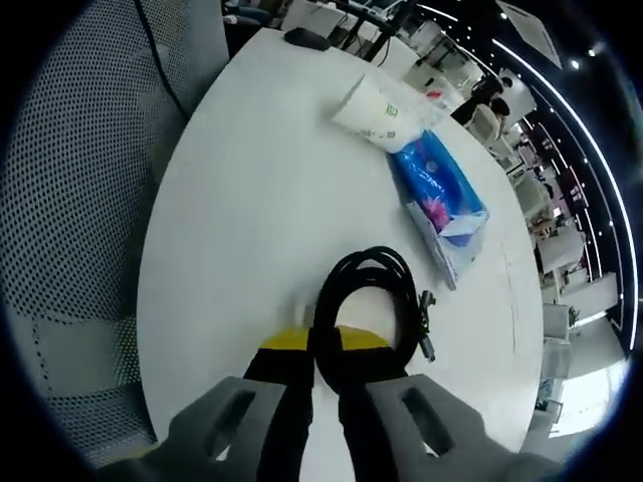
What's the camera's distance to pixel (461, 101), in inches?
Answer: 9.6 inches or so.
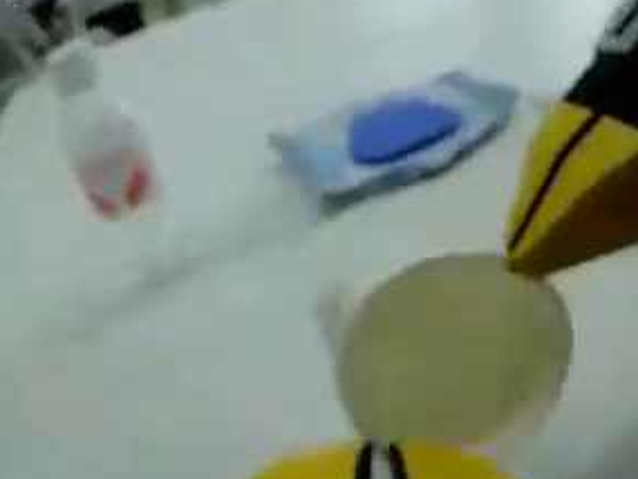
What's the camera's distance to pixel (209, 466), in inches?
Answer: 9.1 inches or so.
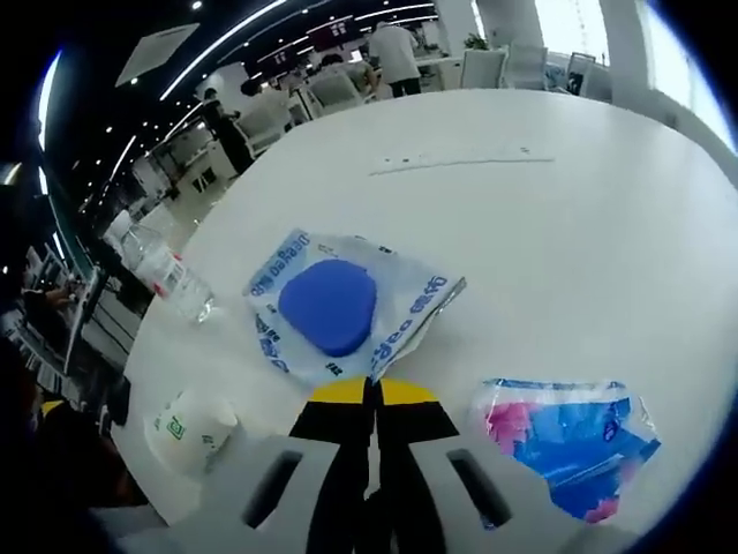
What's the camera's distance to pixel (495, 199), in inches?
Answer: 9.7 inches or so.
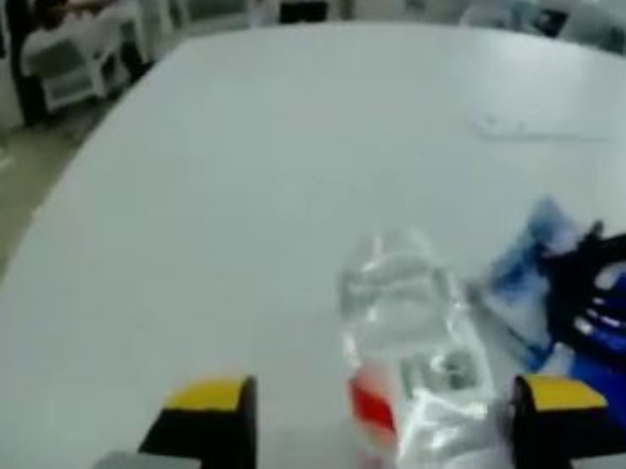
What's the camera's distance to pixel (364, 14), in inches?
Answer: 96.6 inches or so.
